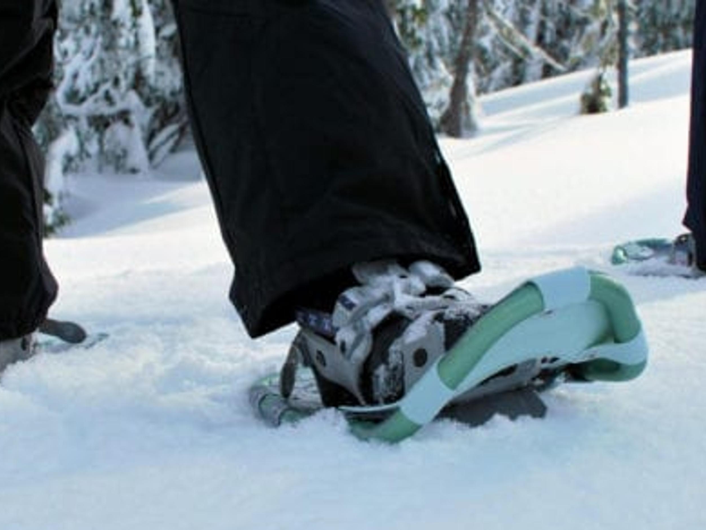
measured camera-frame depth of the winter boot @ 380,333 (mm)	1637
